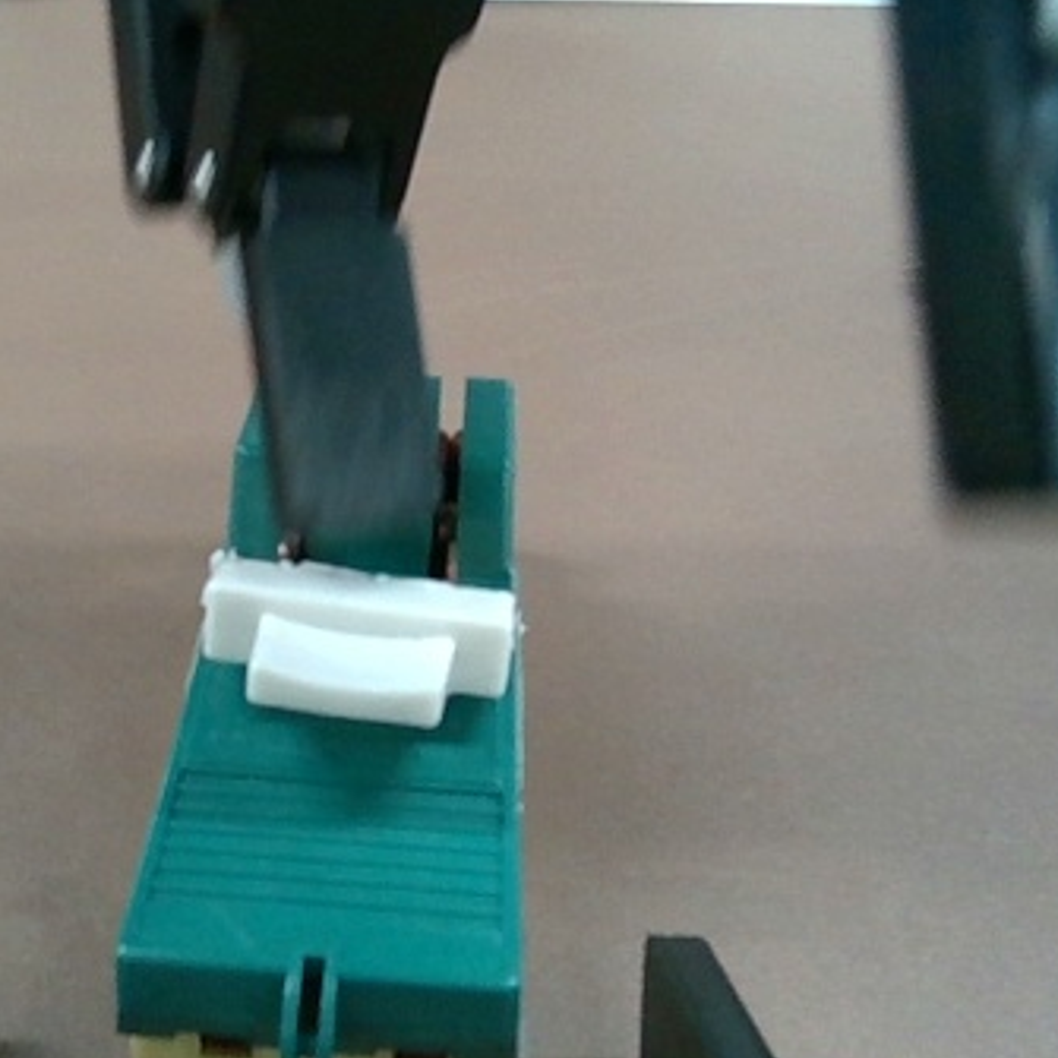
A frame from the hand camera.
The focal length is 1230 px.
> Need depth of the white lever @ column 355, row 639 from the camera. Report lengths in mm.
153 millimeters
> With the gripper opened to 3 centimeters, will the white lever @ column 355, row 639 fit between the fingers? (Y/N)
Y
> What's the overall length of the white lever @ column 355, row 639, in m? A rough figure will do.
0.04 meters
